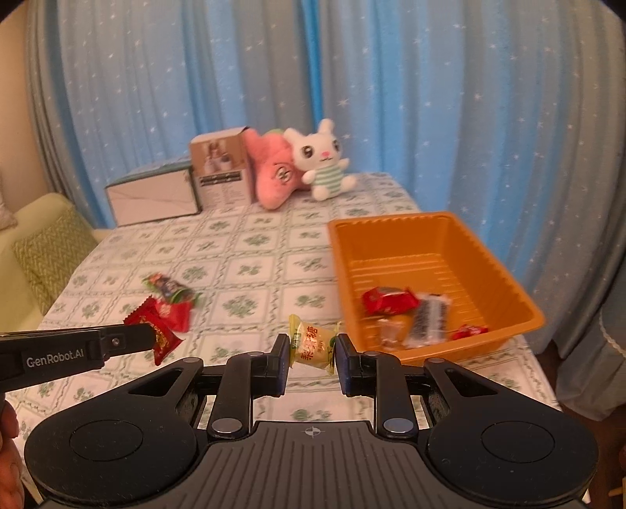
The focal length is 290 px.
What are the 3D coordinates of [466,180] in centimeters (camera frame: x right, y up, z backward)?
(49.0, 28.5, -80.3)

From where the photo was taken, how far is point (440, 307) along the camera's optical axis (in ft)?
1.08

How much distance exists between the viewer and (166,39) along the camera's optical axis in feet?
2.27

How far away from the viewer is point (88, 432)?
0.04m

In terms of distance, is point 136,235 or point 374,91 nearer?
point 136,235

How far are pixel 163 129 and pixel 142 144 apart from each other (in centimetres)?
15.3

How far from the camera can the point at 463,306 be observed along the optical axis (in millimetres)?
357

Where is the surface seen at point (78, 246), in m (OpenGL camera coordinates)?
(-1.082, 0.114, -1.038)

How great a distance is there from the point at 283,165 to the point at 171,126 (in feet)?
1.87

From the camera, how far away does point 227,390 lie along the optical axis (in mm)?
72

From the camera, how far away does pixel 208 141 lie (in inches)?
24.00

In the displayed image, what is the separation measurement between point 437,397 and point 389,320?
0.28m

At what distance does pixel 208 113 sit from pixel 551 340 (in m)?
1.78

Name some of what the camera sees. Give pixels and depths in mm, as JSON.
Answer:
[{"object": "yellow candy", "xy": [313, 344], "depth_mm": 136}, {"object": "orange tray", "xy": [488, 254], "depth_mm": 337}, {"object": "dark bar", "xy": [428, 319], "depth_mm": 318}]

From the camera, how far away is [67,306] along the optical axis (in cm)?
42.7

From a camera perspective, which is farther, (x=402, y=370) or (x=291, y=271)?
(x=291, y=271)

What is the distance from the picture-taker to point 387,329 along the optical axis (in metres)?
0.33

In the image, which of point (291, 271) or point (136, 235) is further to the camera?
point (136, 235)
